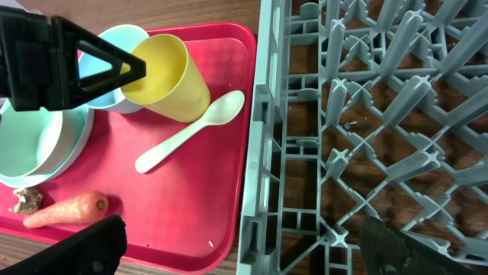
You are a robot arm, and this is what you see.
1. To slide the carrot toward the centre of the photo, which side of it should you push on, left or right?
Left.
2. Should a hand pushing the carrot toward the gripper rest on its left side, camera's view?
Yes.
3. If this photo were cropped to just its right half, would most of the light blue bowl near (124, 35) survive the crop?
No.
